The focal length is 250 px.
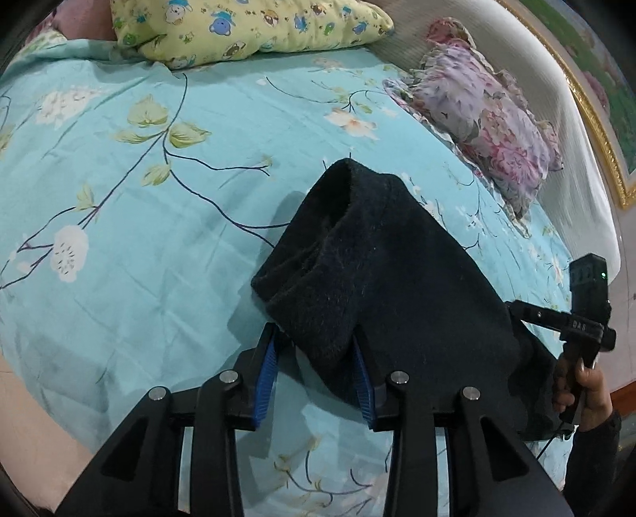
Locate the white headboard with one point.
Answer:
(556, 118)

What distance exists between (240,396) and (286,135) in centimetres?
20.2

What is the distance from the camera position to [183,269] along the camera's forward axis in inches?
4.64

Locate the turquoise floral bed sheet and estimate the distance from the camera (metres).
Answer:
(159, 222), 0.119 metres

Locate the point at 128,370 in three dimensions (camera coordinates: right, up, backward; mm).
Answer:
(-90, -51, -87)

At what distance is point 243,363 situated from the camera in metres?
0.09

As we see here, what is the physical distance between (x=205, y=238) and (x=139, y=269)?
0.04 metres

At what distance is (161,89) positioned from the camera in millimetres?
156

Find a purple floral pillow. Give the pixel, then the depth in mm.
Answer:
(485, 123), 337 mm

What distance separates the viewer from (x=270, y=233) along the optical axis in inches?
5.89

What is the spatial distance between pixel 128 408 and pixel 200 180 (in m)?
0.14

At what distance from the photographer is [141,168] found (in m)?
0.12

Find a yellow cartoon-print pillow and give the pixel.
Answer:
(246, 28)

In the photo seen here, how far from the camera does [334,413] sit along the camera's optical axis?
0.402 ft

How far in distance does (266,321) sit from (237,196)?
0.08 meters

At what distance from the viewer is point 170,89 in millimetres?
160

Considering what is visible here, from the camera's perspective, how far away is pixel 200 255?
0.12m

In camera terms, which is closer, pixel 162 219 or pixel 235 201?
pixel 162 219

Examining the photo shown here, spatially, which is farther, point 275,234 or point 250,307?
point 275,234

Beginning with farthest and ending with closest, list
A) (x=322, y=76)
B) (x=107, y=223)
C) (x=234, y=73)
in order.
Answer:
(x=322, y=76), (x=234, y=73), (x=107, y=223)

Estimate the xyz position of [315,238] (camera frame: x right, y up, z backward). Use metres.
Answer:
(0.001, 0.015, -0.134)
